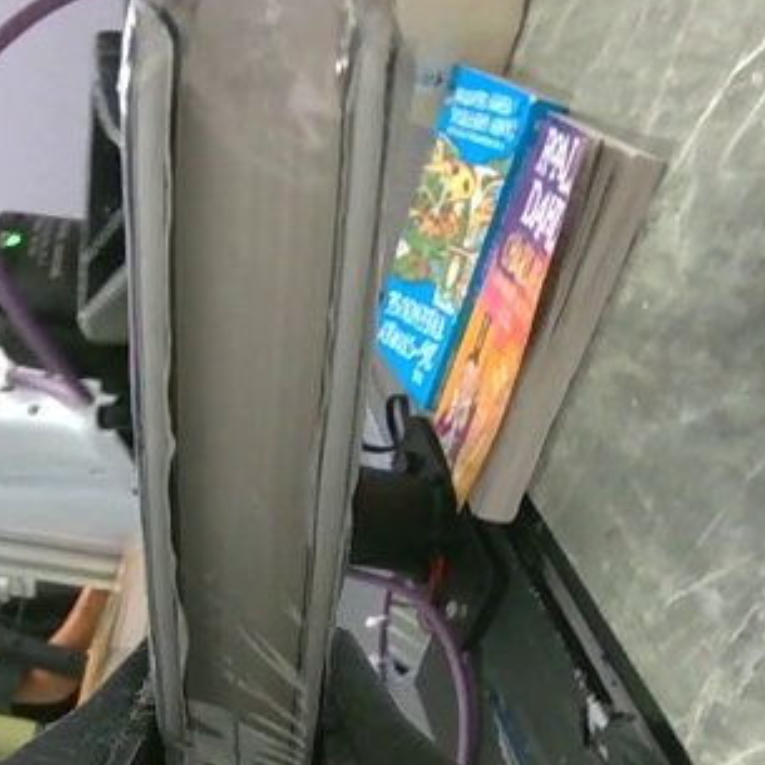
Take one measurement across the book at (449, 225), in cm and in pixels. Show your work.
Actual size ≈ 19.7 cm
Opposite edges: (390, 364), (509, 85)
Size in pixels = √((509 - 390)² + (364 - 85)²) = 303 px
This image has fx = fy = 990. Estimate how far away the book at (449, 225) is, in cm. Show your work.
Distance = focal length × actual size / size in pixels = 990 × 19.7 / 303 = 64.4 cm
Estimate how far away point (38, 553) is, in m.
0.891
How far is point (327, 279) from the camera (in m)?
0.077
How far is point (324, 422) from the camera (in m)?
0.085
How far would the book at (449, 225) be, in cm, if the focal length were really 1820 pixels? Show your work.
Distance = focal length × actual size / size in pixels = 1820 × 19.7 / 303 = 118.3 cm
